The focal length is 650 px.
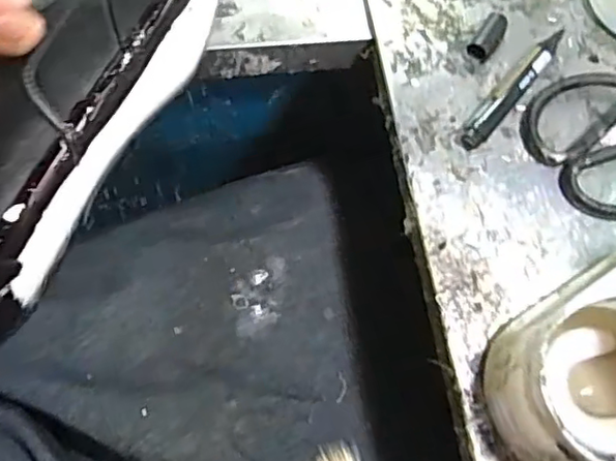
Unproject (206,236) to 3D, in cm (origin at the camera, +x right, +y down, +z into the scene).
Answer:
(-8.3, 0.4, 52.3)

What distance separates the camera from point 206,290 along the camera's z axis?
20.10 inches

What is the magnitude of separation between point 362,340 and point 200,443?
15.9cm

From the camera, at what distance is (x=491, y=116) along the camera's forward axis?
46.2 cm

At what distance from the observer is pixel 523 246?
445mm

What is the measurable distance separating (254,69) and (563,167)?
0.772ft

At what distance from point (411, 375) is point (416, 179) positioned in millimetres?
161

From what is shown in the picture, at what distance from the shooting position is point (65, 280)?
47.0 centimetres

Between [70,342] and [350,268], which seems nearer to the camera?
[70,342]

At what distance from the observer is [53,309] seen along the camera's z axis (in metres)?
0.46

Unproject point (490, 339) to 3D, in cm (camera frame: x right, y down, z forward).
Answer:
(11.0, 6.5, 41.9)

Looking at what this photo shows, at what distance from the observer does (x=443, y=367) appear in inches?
16.52

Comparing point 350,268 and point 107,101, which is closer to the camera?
point 107,101

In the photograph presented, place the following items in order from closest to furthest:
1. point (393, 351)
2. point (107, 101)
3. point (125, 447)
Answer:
point (107, 101), point (125, 447), point (393, 351)

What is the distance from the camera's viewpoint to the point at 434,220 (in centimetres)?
44.2

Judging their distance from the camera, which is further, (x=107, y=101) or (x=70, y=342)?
(x=70, y=342)

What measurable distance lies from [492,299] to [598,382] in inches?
2.84

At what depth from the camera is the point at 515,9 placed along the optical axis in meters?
0.50

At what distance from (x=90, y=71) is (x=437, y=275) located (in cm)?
26.5

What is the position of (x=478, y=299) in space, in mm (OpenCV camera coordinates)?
(106, 42, 429)

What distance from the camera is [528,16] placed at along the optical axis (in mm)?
505

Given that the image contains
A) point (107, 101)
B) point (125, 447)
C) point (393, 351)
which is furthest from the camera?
point (393, 351)

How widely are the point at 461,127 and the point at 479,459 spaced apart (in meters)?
0.21
